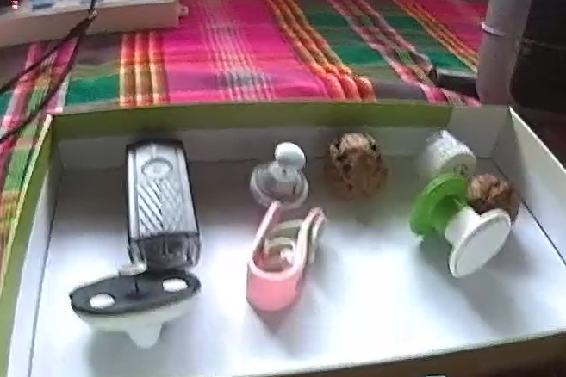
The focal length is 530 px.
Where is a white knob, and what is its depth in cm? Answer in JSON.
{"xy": [282, 179], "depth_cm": 22.4}
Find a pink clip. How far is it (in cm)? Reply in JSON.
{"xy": [282, 258], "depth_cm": 19.7}
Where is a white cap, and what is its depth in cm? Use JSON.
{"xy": [444, 153], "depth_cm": 24.9}
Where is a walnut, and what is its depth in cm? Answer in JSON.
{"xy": [353, 165], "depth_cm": 23.5}
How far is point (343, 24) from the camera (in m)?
0.432
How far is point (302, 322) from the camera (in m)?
0.197
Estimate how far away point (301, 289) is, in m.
0.208
